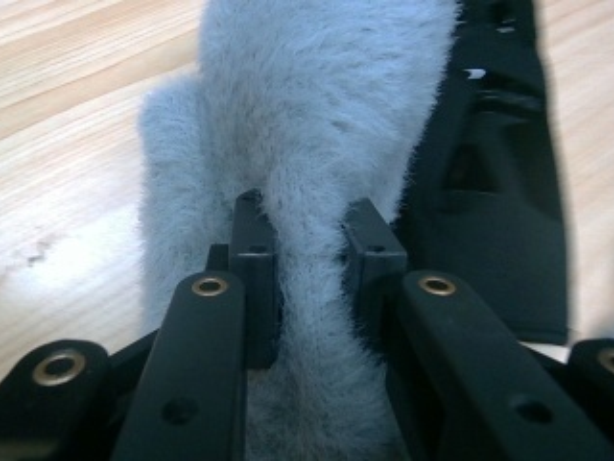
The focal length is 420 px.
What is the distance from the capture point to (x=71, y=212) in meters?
0.160

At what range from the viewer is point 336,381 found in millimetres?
85

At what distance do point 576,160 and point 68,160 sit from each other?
229mm

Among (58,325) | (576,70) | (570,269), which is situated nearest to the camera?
(58,325)

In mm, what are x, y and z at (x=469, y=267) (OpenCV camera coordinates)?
(59, 14, 159)

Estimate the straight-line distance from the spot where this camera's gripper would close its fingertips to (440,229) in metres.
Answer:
0.070

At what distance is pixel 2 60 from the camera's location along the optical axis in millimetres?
177

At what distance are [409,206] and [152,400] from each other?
13.1 centimetres

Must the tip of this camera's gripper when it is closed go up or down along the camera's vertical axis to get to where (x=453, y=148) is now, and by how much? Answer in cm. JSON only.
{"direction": "up", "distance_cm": 3.6}

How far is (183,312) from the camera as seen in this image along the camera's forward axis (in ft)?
0.223

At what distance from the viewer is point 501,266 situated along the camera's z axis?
160mm

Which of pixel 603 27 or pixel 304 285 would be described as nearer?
pixel 304 285

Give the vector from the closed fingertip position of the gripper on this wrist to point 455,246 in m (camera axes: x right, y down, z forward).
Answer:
(0.055, 0.004, 0.048)

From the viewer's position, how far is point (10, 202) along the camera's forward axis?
0.157m

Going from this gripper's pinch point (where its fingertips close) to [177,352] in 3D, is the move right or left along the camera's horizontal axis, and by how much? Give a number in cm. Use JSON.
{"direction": "left", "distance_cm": 1.9}

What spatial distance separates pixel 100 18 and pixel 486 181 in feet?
0.626

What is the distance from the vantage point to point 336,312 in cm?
8.8

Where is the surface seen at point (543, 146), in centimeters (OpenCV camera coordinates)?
(10.0, -3.6, 18.6)

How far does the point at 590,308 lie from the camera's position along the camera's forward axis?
180mm

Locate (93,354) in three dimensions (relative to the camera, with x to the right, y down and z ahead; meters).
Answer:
(-0.032, 0.019, 0.060)

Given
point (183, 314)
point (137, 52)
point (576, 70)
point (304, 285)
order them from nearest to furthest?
point (183, 314) → point (304, 285) → point (137, 52) → point (576, 70)

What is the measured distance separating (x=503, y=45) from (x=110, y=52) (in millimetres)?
185

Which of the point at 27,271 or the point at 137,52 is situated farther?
the point at 137,52

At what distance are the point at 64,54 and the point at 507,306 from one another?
216 millimetres

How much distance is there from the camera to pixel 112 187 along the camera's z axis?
0.545ft

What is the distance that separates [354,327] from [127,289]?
0.103 meters

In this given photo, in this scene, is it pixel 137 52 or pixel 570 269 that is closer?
pixel 570 269
